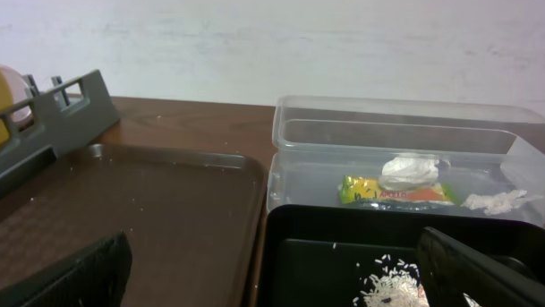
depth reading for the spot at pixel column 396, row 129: 39.7cm.
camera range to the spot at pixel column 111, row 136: 49.8cm.
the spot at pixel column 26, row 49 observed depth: 61.8cm.
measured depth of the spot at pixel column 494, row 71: 54.4cm.
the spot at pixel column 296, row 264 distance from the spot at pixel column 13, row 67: 77.2cm.
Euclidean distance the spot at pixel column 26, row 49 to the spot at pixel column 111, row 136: 34.8cm.
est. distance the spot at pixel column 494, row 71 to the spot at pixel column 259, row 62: 44.6cm.
